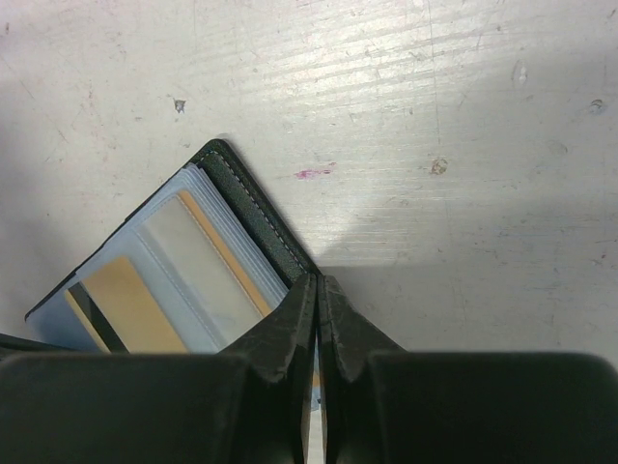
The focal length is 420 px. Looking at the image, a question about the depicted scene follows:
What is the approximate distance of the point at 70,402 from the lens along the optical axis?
1.24 inches

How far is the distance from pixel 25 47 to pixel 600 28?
20.2cm

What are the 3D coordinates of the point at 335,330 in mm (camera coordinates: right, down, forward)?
(6, 21, 91)

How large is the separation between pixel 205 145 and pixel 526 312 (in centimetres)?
12.2

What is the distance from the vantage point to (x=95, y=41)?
15.9cm

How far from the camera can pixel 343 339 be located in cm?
8.6

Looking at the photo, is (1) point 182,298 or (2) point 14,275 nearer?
(1) point 182,298

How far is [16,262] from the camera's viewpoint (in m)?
0.22

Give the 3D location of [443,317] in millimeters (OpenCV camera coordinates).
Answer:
(45, 29, 139)

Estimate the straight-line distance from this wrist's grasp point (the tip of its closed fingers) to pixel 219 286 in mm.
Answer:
39

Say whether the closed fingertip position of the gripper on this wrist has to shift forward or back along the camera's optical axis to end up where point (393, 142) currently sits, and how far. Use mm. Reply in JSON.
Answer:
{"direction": "back", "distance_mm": 21}

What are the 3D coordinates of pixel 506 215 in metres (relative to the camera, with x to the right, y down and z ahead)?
(0.059, -0.005, 0.123)

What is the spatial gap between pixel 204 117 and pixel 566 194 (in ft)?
0.39

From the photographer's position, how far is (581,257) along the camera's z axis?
118 mm

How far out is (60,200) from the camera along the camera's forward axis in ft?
0.63

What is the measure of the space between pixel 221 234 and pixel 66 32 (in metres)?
0.10

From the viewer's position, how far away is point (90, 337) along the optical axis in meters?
0.20

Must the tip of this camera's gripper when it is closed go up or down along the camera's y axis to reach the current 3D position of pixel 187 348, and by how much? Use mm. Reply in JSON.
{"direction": "down", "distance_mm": 30}

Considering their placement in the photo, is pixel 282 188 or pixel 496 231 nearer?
pixel 496 231

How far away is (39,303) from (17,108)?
0.10 metres

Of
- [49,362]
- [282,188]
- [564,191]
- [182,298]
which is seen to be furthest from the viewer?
[182,298]

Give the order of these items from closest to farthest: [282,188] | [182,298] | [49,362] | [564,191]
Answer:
[49,362] < [564,191] < [282,188] < [182,298]

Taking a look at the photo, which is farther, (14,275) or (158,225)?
(14,275)

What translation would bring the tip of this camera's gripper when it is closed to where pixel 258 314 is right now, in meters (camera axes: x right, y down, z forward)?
(-0.022, 0.013, 0.010)

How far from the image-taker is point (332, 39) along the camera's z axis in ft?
0.41

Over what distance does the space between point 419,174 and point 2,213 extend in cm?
20.1

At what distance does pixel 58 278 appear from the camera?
20.7 cm
